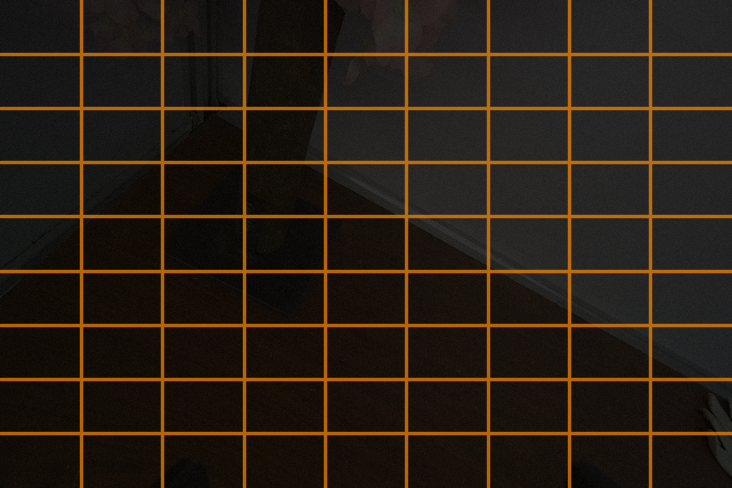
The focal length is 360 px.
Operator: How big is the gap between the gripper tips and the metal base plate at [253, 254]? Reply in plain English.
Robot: The metal base plate at [253, 254] is located 13in from the end effector's fingertips.
